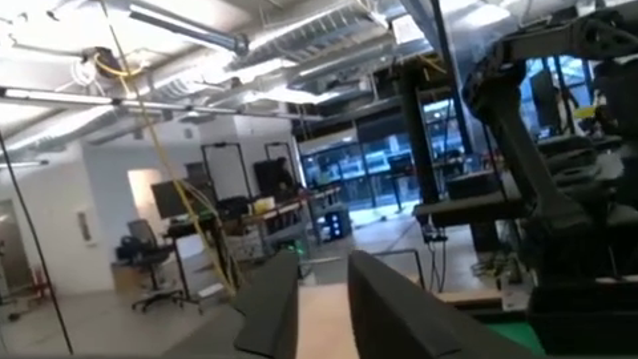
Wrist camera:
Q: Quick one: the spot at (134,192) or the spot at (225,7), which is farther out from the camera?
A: The spot at (134,192).
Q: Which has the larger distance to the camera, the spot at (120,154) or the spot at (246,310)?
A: The spot at (120,154).
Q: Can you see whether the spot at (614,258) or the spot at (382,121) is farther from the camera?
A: The spot at (382,121).
